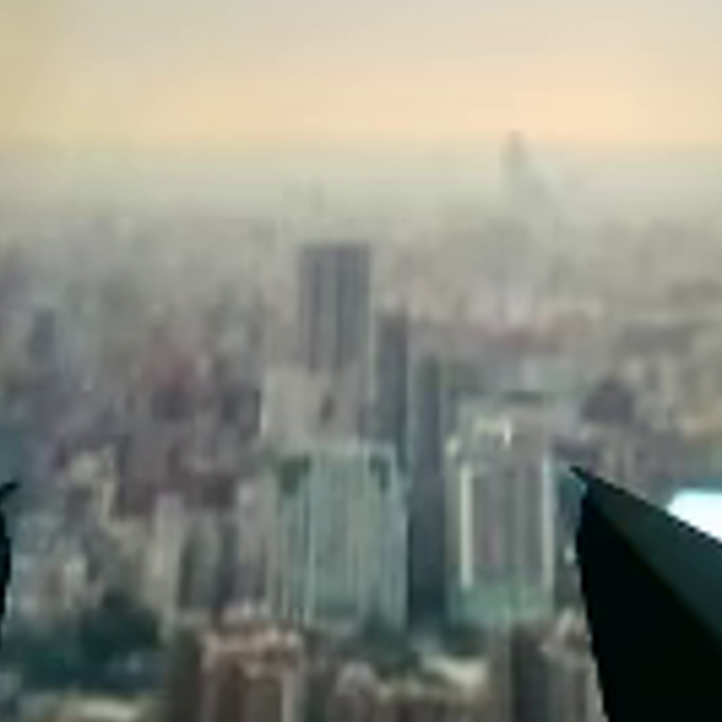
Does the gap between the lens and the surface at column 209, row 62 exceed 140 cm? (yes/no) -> No.
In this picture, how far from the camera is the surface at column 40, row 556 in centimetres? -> Around 49.5 cm.
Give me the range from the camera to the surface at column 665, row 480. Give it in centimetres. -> Around 48.7 cm.
